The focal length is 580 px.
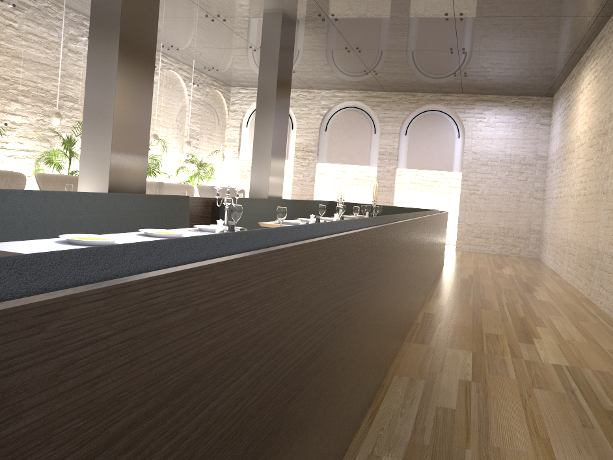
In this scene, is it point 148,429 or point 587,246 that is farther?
point 587,246

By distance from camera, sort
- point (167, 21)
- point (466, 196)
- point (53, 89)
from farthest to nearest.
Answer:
point (466, 196) > point (167, 21) > point (53, 89)

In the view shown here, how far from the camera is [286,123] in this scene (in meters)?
9.43

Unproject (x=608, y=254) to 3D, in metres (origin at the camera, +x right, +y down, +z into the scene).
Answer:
(3.60, 0.29, 6.84)

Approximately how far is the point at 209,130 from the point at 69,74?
5298 millimetres

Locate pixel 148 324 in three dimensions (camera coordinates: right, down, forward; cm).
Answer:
(-23, 14, 86)

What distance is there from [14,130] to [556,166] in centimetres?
1016

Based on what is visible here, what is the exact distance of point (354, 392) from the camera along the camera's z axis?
104 inches

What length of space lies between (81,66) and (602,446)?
954 centimetres

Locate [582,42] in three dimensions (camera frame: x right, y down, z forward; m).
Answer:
(4.40, -2.98, 9.01)

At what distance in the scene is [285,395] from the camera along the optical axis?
1.58m

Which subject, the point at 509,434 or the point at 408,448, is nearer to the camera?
the point at 408,448

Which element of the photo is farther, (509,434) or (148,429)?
(509,434)

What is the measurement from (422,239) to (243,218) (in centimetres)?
232

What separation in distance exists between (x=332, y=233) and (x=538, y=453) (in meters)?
1.43

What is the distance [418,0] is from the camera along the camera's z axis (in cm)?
772

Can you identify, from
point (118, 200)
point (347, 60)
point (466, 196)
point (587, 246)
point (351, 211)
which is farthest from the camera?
point (466, 196)

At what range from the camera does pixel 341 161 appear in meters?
15.1

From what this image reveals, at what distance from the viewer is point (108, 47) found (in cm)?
501

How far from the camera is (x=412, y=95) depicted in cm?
1444

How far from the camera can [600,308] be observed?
702 centimetres

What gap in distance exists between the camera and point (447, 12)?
26.7 feet

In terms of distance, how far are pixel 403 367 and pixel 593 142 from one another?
605 cm
